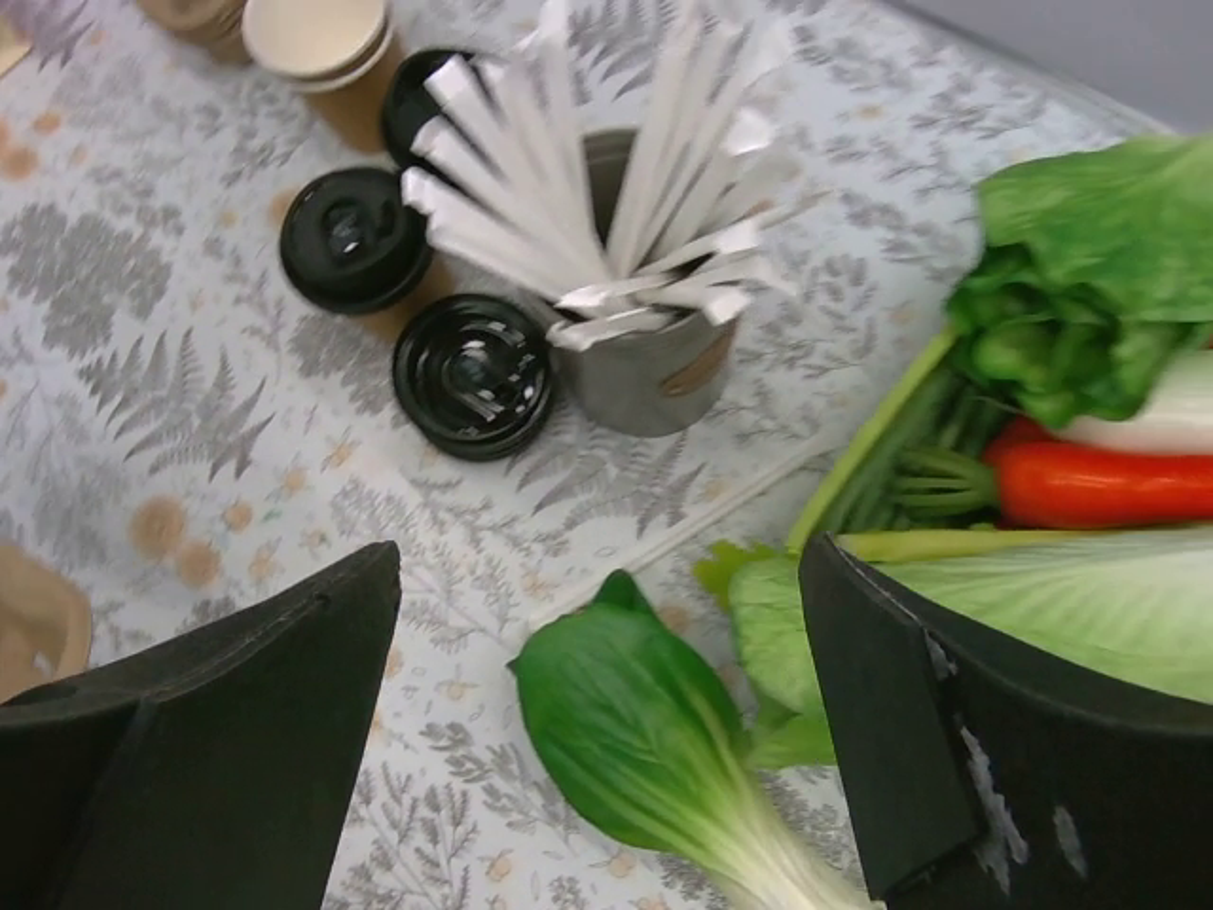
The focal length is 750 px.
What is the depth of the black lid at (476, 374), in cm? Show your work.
Real span ≈ 9.2 cm
Endpoints: (418, 316), (535, 433)
Apparent span = sqrt((535 - 418)^2 + (433 - 316)^2) = 165 px
Depth = focal length * real span / apparent span = 750 * 9.2 / 165 = 41.8 cm
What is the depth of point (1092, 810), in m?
0.061
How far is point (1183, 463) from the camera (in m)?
0.311
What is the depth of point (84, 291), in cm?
53.6
